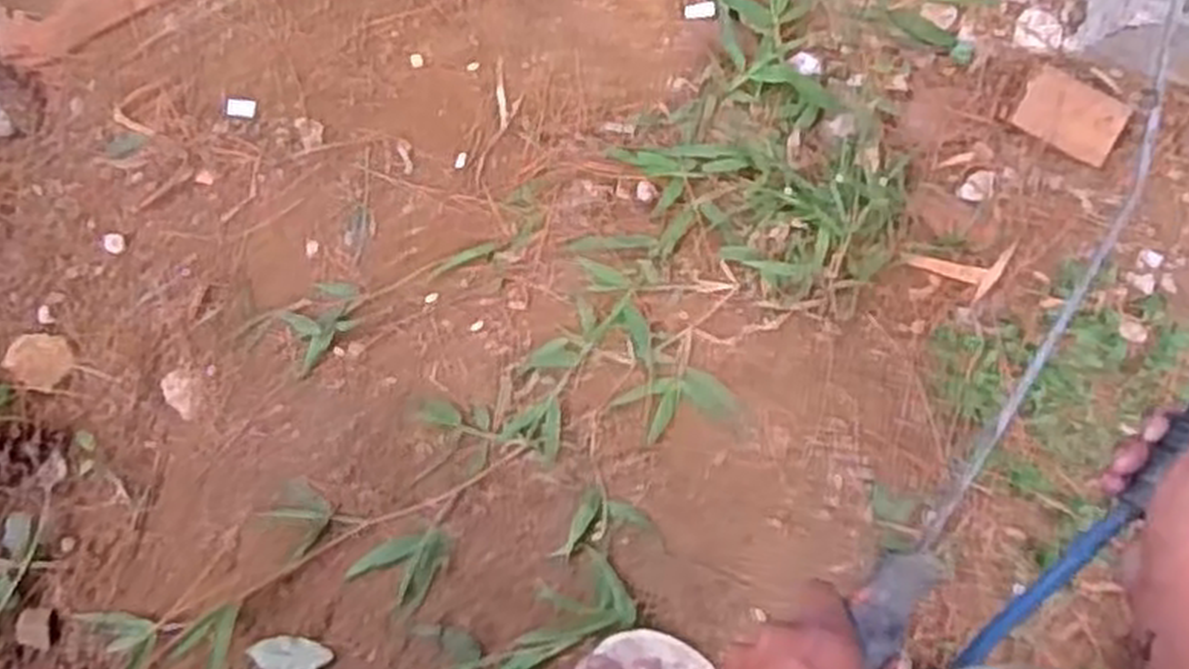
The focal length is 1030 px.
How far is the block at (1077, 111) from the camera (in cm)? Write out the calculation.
Endpoints: (1023, 90), (1117, 141)
True span ≈ 7.2 cm
Span in pixels = √((1117 − 1023)² + (141 − 90)²) = 107 px
Depth = focal length × true span / span in pixels = 1030 × 7.2 / 107 = 69.3 cm
